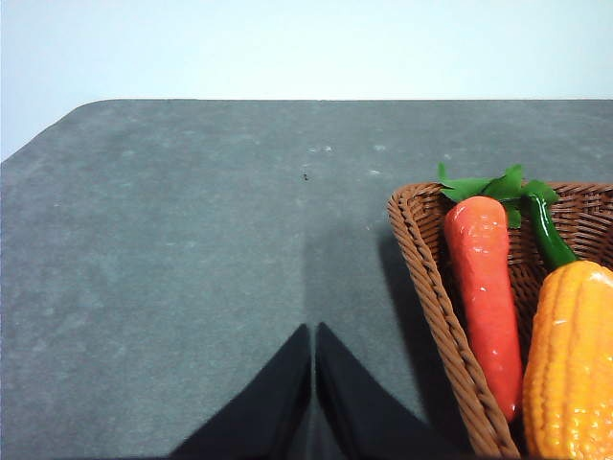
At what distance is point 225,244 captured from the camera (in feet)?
1.220

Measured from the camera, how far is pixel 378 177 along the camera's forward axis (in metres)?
0.484

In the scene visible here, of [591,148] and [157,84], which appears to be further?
[157,84]

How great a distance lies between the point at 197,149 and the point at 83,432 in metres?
0.381

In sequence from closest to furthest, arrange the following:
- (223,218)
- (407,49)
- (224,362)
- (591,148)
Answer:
(224,362) < (223,218) < (591,148) < (407,49)

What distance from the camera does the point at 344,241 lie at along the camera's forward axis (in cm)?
37.8

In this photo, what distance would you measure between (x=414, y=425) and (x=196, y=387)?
0.203 metres

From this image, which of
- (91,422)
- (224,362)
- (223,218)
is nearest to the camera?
(91,422)

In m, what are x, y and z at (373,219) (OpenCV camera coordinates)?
(0.051, -0.009, 0.410)

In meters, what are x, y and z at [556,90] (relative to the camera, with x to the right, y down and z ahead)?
(0.398, -0.233, 0.735)

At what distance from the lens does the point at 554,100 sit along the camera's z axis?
2.444ft

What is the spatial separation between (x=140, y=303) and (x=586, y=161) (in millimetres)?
515

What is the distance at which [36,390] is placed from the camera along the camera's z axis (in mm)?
247

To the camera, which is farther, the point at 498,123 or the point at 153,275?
the point at 498,123

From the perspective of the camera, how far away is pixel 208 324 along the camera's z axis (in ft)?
0.962

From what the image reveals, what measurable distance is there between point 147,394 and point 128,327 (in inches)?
2.34

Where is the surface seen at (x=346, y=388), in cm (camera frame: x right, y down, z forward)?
(0.6, 3.2, 8.8)

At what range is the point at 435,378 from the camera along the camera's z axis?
258 millimetres

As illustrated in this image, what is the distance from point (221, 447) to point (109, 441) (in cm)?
19.2

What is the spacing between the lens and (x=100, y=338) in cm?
28.1

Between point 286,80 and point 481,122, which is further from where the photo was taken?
point 286,80

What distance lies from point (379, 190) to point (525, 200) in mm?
172

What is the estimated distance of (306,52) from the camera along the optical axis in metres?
0.681
